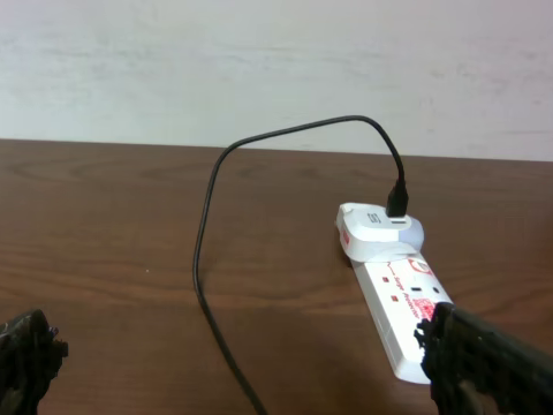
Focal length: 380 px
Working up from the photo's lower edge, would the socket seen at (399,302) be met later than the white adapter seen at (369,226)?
No.
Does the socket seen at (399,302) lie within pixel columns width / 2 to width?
Yes.
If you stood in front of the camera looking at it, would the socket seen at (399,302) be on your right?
No.
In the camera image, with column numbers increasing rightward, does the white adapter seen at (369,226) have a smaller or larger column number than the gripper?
Larger.
